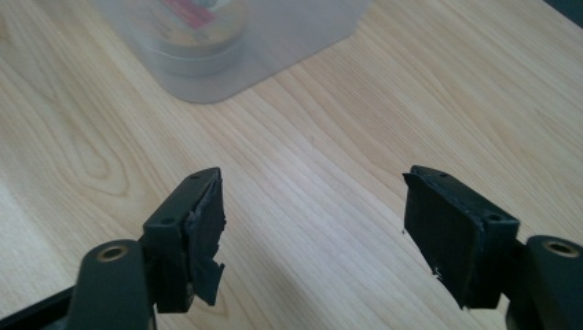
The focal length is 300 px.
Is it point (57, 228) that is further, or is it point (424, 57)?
point (424, 57)

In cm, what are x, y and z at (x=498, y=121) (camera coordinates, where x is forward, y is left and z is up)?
(23.8, -16.7, 3.5)

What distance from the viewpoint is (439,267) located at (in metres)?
0.082

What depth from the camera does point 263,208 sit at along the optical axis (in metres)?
0.161

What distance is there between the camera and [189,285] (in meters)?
0.070

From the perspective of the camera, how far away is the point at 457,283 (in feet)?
0.242

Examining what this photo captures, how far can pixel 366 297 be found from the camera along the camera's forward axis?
6.03 inches

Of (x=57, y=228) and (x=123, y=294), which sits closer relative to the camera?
(x=123, y=294)

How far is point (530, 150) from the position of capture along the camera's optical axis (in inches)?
9.14

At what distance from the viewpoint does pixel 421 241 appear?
0.296 feet

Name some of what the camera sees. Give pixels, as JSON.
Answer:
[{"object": "red label", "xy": [193, 13]}]

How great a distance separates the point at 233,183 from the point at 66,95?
0.103 m

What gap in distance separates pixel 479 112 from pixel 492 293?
211mm

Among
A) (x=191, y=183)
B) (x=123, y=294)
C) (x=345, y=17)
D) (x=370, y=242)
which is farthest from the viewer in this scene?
(x=345, y=17)

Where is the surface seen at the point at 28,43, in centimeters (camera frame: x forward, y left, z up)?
(17.1, 15.1, 7.0)

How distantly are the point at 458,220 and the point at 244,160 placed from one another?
0.395 feet

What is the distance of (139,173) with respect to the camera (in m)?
0.152

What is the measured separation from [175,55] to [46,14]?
0.263ft
